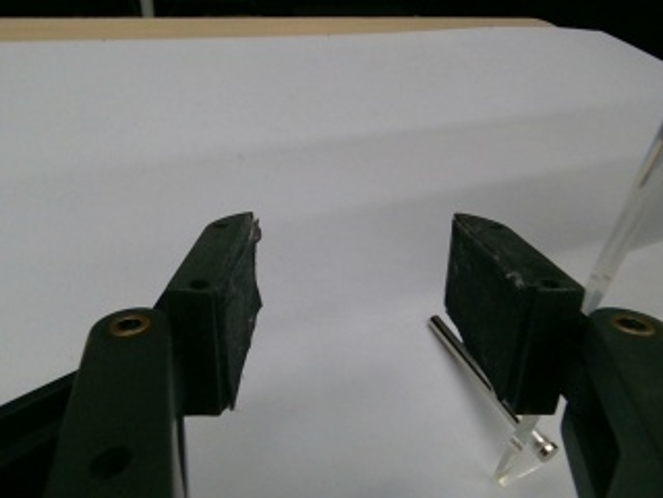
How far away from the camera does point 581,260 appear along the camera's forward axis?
0.839 feet

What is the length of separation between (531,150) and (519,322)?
0.966 ft

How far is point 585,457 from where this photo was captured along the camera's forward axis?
6.9 cm

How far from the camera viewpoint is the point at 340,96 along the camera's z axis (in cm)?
34.7

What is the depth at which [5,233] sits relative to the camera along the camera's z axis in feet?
0.659

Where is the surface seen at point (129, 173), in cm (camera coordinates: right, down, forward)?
(-11.1, -4.2, 24.5)

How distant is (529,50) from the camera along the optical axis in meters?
0.487

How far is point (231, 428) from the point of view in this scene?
0.518ft

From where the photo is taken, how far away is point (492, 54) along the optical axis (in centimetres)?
45.9

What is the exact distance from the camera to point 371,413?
171mm

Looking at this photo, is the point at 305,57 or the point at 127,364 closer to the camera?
the point at 127,364

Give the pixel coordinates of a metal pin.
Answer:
(475, 366)

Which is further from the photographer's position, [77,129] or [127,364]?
[77,129]

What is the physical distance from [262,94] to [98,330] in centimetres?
29.1

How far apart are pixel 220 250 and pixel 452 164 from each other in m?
0.246

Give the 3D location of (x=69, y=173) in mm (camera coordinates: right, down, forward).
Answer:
(-140, -40, 237)

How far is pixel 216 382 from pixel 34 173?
213 mm

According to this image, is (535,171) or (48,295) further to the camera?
(535,171)
